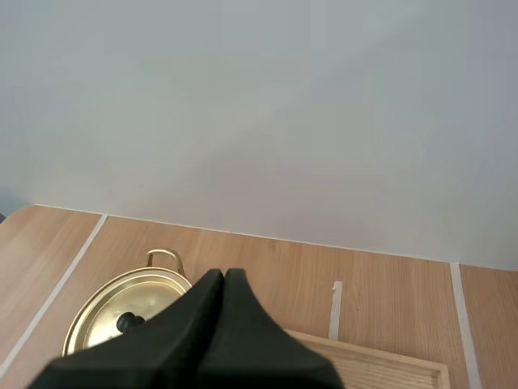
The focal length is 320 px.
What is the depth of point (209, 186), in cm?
46.3
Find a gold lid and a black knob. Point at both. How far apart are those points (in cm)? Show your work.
Gold lid: at (142, 292), depth ~ 41.9 cm
Black knob: at (126, 320), depth ~ 36.1 cm
Difference across the image ~ 1.6 cm
Depth difference = 41.9 - 36.1 = 5.8 cm
Straight-line distance = sqrt(difference across the image**2 + depth difference**2) = sqrt(1.6**2 + 5.8**2) = 6.0 cm
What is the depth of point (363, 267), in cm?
47.6
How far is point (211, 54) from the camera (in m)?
0.299
